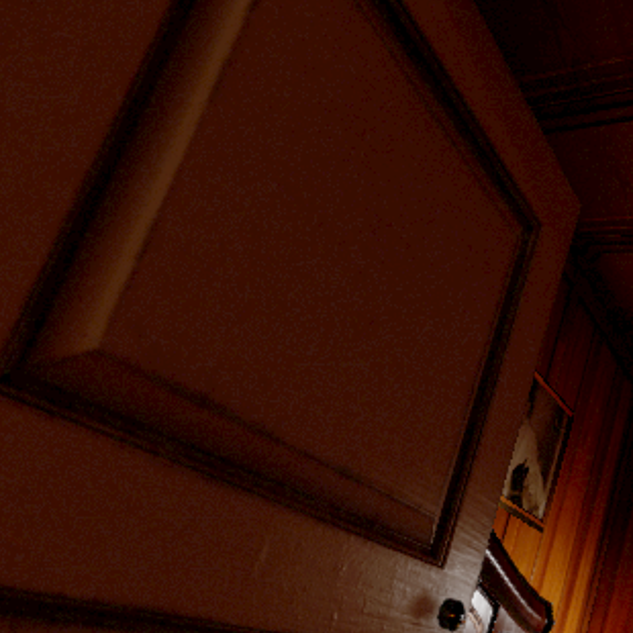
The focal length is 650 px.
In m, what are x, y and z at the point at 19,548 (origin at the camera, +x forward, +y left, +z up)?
(0.57, 0.26, -0.21)

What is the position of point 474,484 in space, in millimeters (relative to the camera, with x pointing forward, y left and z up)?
(1161, -292, -314)

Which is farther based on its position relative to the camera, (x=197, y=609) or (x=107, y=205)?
(x=197, y=609)

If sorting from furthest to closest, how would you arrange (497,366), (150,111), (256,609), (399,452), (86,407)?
1. (497,366)
2. (399,452)
3. (256,609)
4. (150,111)
5. (86,407)

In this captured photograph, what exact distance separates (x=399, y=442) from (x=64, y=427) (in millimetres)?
533

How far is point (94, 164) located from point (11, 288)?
0.46ft

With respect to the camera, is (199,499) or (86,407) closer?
(86,407)

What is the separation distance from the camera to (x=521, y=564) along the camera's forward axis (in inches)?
115

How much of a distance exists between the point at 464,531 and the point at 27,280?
2.87 ft

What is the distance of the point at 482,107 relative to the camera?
1.12 metres

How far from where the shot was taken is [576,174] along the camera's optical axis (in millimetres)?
2631

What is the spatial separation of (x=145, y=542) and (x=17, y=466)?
0.16 m

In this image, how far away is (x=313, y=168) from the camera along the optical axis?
0.83 metres

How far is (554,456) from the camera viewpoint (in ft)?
10.2

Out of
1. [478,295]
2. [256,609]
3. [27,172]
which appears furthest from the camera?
[478,295]

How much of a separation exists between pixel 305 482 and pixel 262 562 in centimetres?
12

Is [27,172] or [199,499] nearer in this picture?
[27,172]

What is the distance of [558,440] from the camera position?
3.14m

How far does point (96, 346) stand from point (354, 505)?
48 cm

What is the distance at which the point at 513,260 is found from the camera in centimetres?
124

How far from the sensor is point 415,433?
1.01 meters

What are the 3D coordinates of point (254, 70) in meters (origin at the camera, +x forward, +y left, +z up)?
(0.76, 0.07, 0.26)

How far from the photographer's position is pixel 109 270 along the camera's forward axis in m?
0.64
